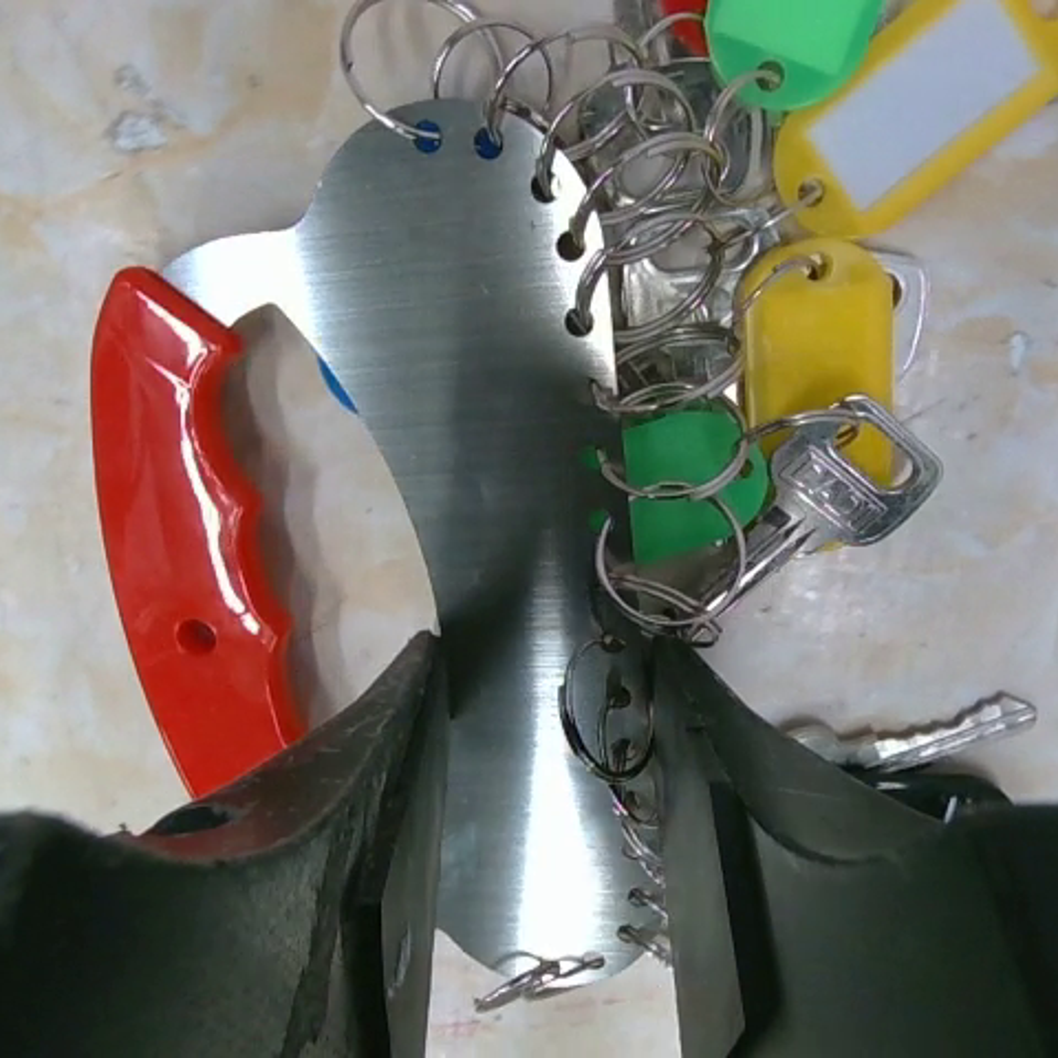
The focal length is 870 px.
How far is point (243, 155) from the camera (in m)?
0.13
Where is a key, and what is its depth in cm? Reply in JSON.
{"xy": [829, 501], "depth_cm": 12.8}
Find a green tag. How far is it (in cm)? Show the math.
Location: (810, 42)
Endpoints: (710, 55), (862, 55)
Size in pixels = 862 - 710 = 152 px
Real size ≈ 2.0 cm
Distance from the camera = focal length × real size / size in pixels = 870 × 2.0 / 152 = 11.4 cm
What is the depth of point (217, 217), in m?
0.13
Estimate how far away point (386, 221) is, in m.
0.12
